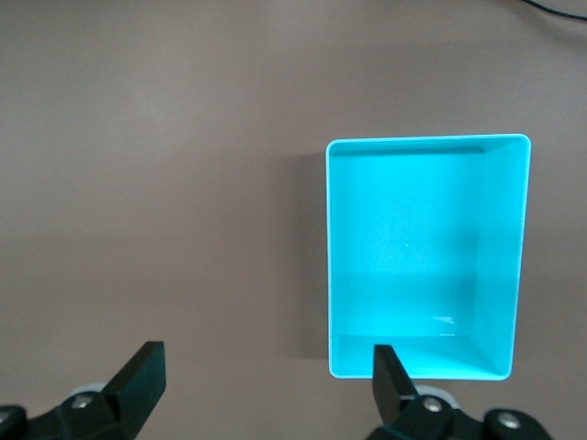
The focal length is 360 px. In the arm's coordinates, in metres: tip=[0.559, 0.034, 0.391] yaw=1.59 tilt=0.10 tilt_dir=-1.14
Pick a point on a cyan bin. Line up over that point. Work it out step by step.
Cyan bin: pixel (517, 266)
Where the gripper would land: (309, 220)
Gap right in the image: about 0.269 m
Gap up in the image: about -0.045 m
Image right, in the arm's axes = (cos(yaw), sin(yaw)) = (cos(1.59), sin(1.59)) = (-0.019, 1.000)
Image up, in the arm's axes = (-sin(yaw), cos(yaw)) = (-1.000, -0.019)
Move = gap right * image right + gap up * image up = 0.269 * (-0.019, 1.000) + (-0.045) * (-1.000, -0.019) = (0.040, 0.270) m
Target = tip + move = (0.559, 0.034) + (0.040, 0.270) = (0.599, 0.304) m
Length of the move = sqrt(0.040^2 + 0.270^2) = 0.273 m
Already lined up (within 0.02 m)? 0.273 >= 0.02, so no
